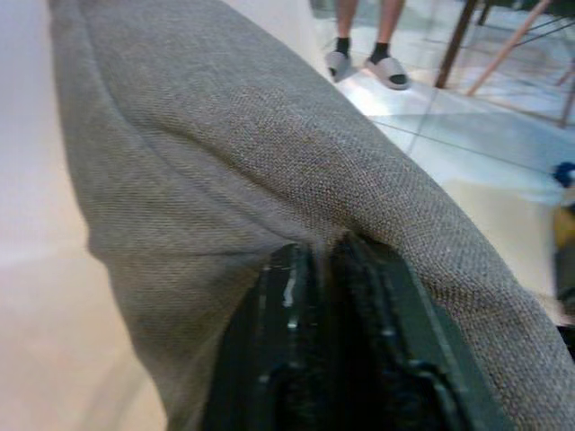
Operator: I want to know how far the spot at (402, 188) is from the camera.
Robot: about 0.097 m
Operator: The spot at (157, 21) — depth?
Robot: about 0.148 m
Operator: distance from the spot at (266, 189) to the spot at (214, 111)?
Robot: about 0.031 m
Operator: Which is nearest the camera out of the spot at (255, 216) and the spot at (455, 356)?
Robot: the spot at (455, 356)
